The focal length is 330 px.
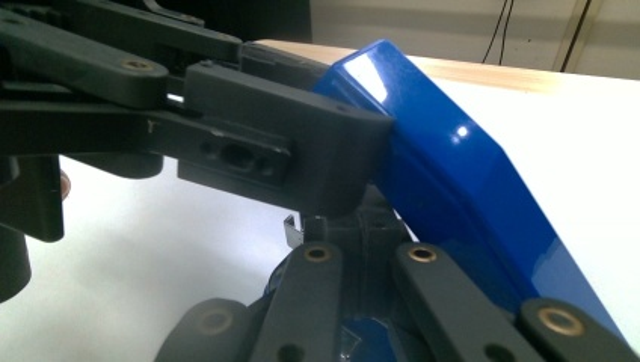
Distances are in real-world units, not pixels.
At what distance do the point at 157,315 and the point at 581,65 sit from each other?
143.1 cm

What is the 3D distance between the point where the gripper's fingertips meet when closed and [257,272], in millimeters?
73

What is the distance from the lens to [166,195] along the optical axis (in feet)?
0.705

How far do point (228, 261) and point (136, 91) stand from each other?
13.2cm

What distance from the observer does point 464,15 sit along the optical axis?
115.9 centimetres

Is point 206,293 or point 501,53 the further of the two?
point 501,53

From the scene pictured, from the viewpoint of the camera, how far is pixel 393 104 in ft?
0.281

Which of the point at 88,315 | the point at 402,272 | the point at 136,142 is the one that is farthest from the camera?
the point at 88,315

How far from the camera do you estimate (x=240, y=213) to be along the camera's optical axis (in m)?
0.193

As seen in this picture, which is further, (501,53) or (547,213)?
(501,53)

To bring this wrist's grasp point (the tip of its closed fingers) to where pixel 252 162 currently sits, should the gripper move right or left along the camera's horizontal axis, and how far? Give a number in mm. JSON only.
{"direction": "left", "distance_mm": 20}

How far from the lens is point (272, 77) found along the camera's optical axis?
0.276 ft

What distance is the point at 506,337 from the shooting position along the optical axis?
5.7cm

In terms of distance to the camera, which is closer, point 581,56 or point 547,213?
point 547,213

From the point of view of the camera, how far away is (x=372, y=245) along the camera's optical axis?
0.090m

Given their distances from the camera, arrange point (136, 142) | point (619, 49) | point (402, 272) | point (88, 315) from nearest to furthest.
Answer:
1. point (136, 142)
2. point (402, 272)
3. point (88, 315)
4. point (619, 49)

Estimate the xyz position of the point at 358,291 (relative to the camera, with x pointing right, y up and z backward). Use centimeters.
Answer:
(1.1, -3.2, -9.3)

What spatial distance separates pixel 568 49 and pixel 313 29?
98.3 centimetres

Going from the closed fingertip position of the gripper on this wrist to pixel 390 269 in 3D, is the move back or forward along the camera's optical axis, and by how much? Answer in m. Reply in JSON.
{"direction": "back", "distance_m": 0.020}

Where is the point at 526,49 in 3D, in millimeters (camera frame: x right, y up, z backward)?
(730, 465, -1151)

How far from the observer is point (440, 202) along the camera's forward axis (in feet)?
0.285

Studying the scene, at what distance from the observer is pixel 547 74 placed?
324 millimetres

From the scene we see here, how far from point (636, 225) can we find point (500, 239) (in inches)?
4.82

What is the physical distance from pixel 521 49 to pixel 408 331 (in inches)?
54.16

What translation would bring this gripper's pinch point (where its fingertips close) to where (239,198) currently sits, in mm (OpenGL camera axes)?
(-59, -5, -91)

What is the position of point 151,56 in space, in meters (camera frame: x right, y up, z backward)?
(-0.043, 0.032, -0.084)
